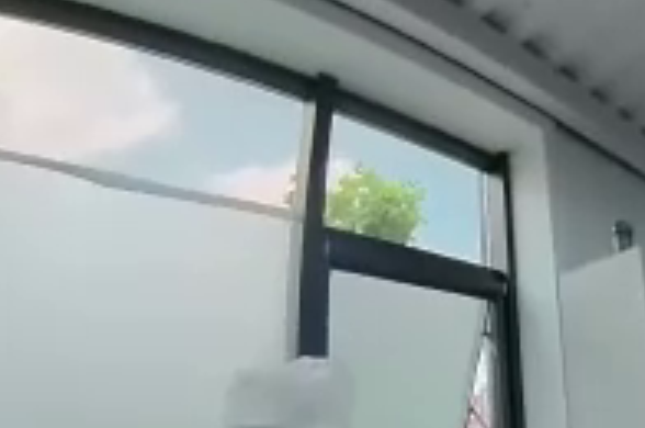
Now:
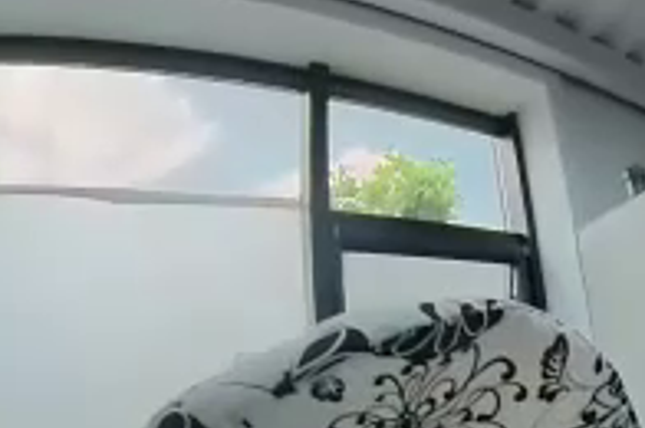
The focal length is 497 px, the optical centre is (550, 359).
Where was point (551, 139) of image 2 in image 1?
[541, 184]
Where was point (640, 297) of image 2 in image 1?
[616, 348]
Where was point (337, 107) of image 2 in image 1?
[339, 121]
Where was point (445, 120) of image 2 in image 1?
[439, 149]
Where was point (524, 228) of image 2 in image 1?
[504, 266]
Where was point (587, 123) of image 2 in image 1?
[574, 171]
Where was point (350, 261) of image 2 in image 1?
[337, 280]
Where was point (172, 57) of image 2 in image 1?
[181, 43]
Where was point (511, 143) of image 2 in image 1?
[500, 181]
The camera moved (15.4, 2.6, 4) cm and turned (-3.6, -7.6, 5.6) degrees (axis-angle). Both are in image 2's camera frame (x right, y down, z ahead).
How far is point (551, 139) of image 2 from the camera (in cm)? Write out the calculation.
Match in image 1: (541, 184)
Lens distortion: too large to triangulate
Estimated depth: about 202.2 cm
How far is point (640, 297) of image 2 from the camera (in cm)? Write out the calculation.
Match in image 1: (616, 348)
Lens distortion: small
With the camera's turn undone = (616, 348) rotated by (3.6, 7.6, -5.6) degrees = (682, 306)
Parallax in x = 682 - 640 = 42 px
Pixels from centre = 682 - 550 = 132 px
Depth = (focal length * move right - pixels from centre * move ahead) / parallax = (497 * 15.4 - 132 * 4) / 42 = (7653.8 - 528) / 42 = 7125.8 / 42 = 169.7 cm
